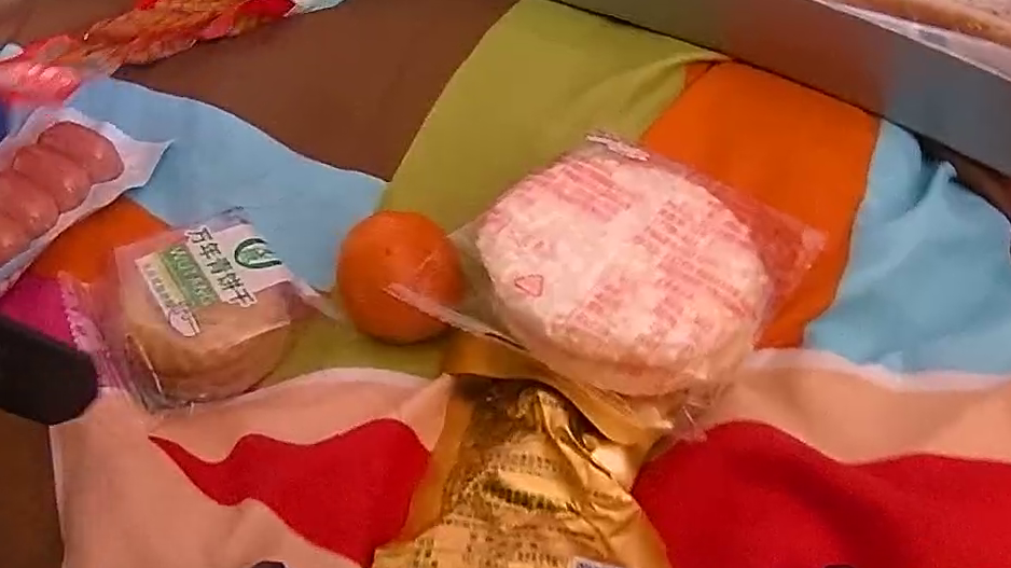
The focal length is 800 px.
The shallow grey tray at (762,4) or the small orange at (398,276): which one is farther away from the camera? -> shallow grey tray
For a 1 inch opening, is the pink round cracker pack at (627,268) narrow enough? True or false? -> false
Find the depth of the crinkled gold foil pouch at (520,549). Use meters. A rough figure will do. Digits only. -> 0.16
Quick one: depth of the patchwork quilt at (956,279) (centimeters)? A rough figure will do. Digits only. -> 22
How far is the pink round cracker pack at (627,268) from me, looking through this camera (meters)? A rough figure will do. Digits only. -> 0.19
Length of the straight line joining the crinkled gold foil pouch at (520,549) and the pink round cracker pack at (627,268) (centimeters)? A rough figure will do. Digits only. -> 7
